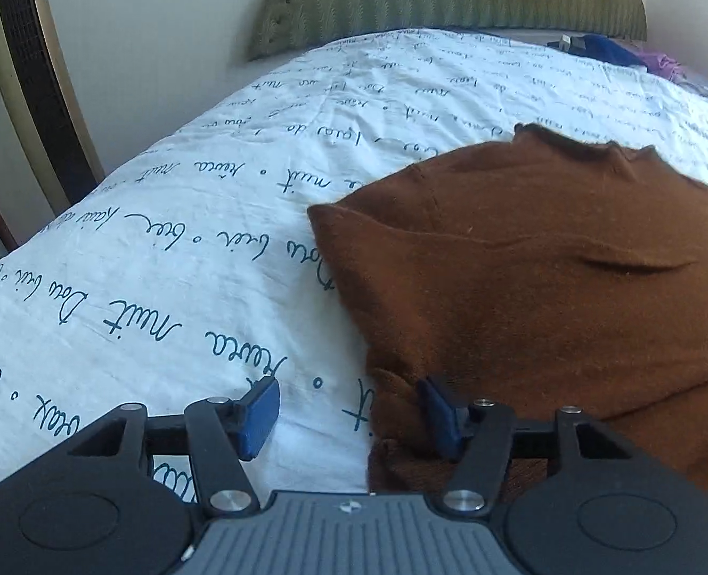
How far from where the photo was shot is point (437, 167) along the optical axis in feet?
0.87

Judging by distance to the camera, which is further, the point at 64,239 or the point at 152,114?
the point at 152,114

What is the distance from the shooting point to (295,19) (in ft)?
2.57

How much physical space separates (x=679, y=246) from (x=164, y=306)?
332 mm

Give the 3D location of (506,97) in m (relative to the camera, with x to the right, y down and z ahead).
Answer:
(0.170, -0.211, 0.384)

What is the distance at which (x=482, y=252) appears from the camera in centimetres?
20.1

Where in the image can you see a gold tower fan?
[30, 68]

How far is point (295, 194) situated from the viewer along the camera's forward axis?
25.4 cm

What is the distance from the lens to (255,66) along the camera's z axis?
0.85 metres

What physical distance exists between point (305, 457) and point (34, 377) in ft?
0.50

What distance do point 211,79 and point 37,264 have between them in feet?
2.61

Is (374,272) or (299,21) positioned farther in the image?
(299,21)

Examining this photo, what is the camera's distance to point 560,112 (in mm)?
375

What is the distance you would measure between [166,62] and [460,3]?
0.84m

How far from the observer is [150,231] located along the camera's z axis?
9.15 inches

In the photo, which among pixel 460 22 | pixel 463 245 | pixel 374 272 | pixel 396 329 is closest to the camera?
pixel 396 329

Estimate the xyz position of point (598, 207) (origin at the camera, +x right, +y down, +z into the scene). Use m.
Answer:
(0.172, -0.057, 0.238)

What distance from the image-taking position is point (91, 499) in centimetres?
5.1
